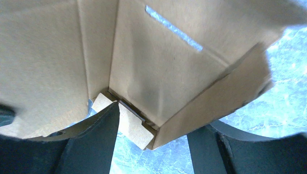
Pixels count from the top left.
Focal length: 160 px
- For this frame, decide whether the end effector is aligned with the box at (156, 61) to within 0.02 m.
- no
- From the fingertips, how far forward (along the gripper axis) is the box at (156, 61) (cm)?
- 0.7 cm
